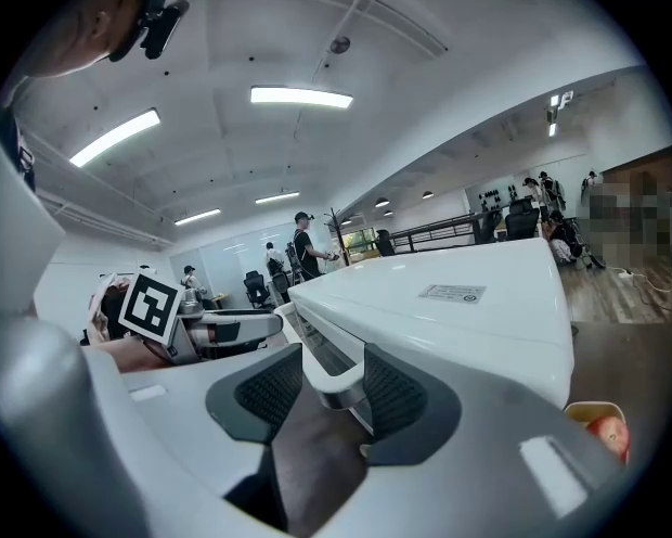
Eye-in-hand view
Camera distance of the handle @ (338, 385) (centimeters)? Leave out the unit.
9.5
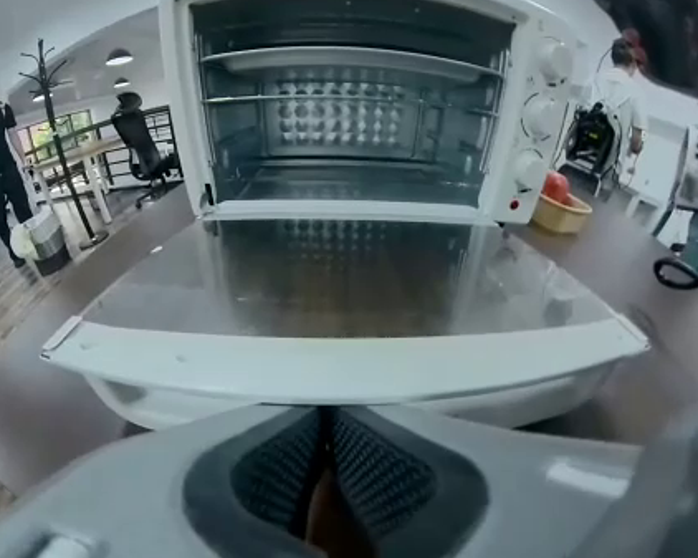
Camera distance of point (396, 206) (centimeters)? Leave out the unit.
29.1
